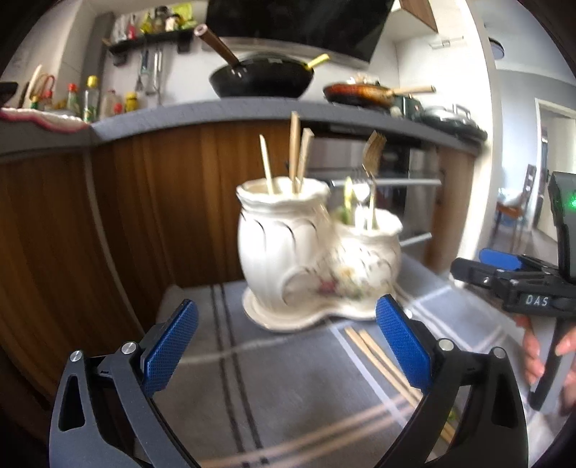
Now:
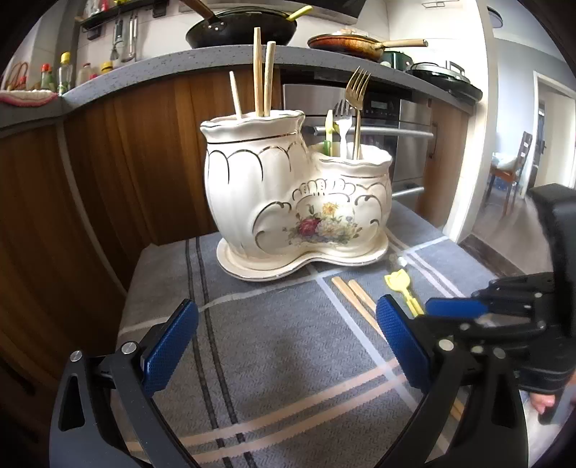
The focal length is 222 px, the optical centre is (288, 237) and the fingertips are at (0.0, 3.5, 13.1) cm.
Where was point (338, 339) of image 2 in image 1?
[350, 380]
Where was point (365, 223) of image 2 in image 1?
[376, 284]
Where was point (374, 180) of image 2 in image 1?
[386, 247]
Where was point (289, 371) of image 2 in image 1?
[307, 407]
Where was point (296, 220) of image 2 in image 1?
[318, 281]
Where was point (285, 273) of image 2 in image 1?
[306, 325]
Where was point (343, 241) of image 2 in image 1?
[357, 298]
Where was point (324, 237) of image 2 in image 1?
[340, 295]
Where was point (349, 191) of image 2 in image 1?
[364, 258]
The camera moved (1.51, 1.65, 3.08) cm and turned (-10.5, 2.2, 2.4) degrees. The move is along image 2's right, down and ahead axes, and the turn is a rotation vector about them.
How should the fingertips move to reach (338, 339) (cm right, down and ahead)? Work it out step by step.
Match in image 1: (350, 380)
Lens distortion: too large to triangulate
Estimated depth ≈ 16.3 cm
Right of the camera ≈ 4.1 cm
Down from the camera ≈ 8.2 cm
From the fingertips = (right, down, depth) − fingertips = (4.1, 8.2, 16.3) − (0.0, 3.5, 13.1) = (4.1, 4.7, 3.2) cm
Would closing now pinch that exact spot? no
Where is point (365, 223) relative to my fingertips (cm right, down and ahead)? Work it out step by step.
Match in image 1: (376, 284)
Lens distortion: too large to triangulate
Estimated depth ≈ 18.1 cm
Right of the camera ≈ 6.5 cm
Down from the camera ≈ -1.2 cm
From the fingertips = (right, down, depth) − fingertips = (6.5, -1.2, 18.1) − (0.0, 3.5, 13.1) = (6.5, -4.7, 5.0) cm
Would closing now pinch that exact spot? no
